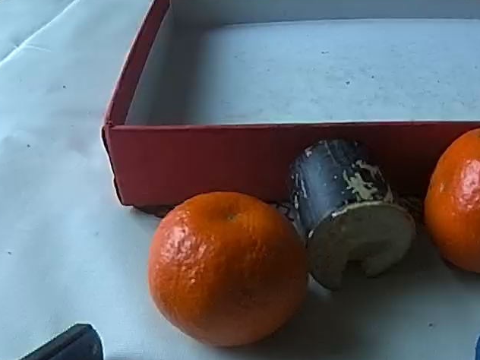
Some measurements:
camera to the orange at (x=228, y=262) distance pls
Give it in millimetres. roughly 139 mm
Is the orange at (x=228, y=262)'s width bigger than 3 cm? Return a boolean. true
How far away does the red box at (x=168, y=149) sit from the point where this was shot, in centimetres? roughly 19.0 cm
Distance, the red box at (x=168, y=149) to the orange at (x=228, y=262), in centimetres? roughly 6.6 cm
